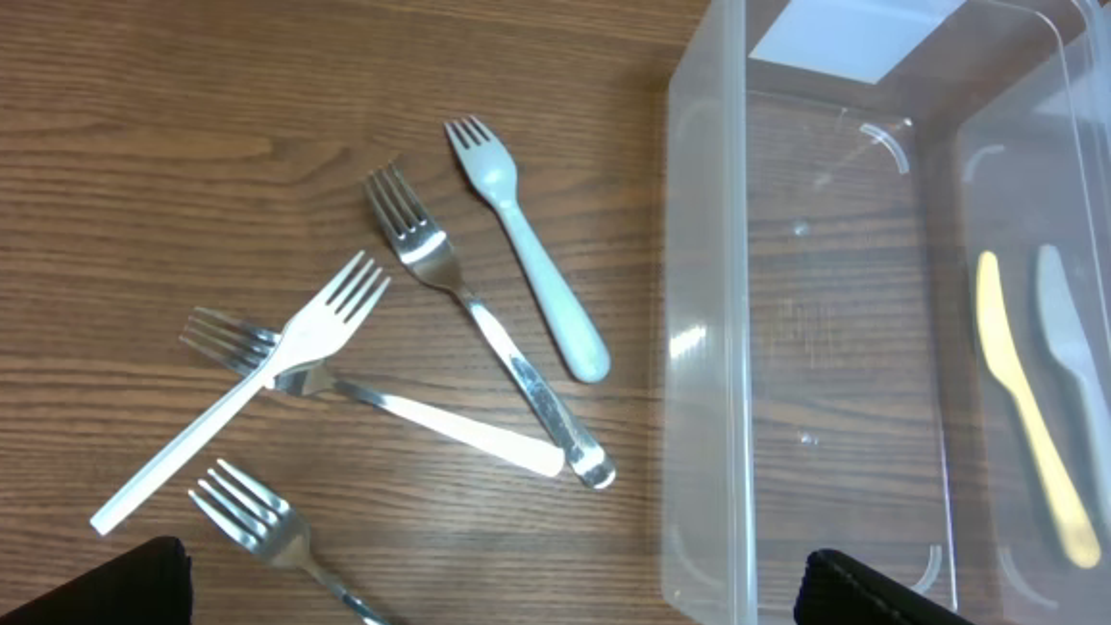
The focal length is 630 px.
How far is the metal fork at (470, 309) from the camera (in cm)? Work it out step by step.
Actual size ~ 19.9 cm
Edge pixels: (369, 175), (605, 486)
Size in the image = sqrt((605 - 369)**2 + (486 - 175)**2) = 390 px
Depth = focal length * actual size / size in the image = 630 * 19.9 / 390 = 32.1 cm
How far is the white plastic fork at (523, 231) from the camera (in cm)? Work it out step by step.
Actual size ~ 15.6 cm
Edge pixels: (465, 120), (600, 377)
Size in the image = sqrt((600 - 465)**2 + (377 - 120)**2) = 290 px
Depth = focal length * actual size / size in the image = 630 * 15.6 / 290 = 33.9 cm
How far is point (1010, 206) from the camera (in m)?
0.337
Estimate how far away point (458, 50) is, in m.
0.353
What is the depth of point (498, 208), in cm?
32.8
